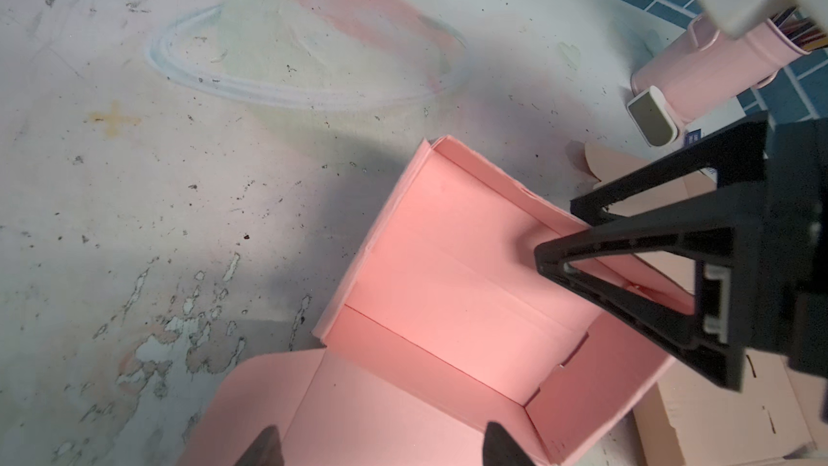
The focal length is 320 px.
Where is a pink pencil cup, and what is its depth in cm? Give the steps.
Position in the image: (706, 67)
Endpoints: (687, 28), (737, 94)
Apparent span = √((737 − 687)² + (94 − 28)²) = 83 px
True span ≈ 8.8 cm
Distance from the camera = focal length × true span ÷ apparent span = 320 × 8.8 ÷ 83 = 33.9 cm
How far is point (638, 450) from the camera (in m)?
0.244
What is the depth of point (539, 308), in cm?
18.5
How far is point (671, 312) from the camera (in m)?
0.130
